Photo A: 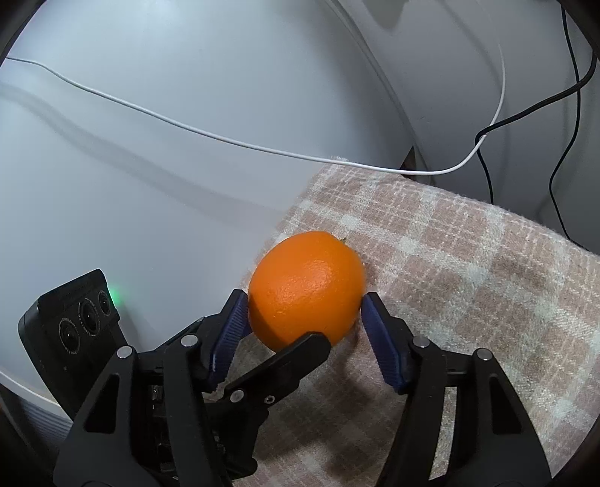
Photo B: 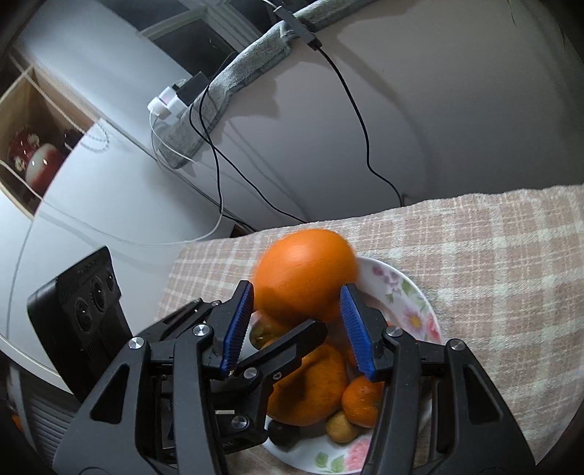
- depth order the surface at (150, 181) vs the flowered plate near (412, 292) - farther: The surface at (150, 181)
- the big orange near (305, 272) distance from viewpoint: 11cm
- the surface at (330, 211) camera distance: 49cm
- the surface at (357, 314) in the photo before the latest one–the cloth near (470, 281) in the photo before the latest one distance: 6cm
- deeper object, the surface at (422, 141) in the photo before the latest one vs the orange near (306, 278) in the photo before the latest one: The surface at (422, 141) in the photo before the latest one
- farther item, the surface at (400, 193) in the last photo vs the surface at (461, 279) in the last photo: The surface at (400, 193) in the last photo
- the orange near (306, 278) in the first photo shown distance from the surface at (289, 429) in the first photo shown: 10cm
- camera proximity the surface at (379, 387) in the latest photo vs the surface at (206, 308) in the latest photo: The surface at (379, 387) in the latest photo
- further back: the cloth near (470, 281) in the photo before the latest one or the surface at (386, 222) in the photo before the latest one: The surface at (386, 222) in the photo before the latest one
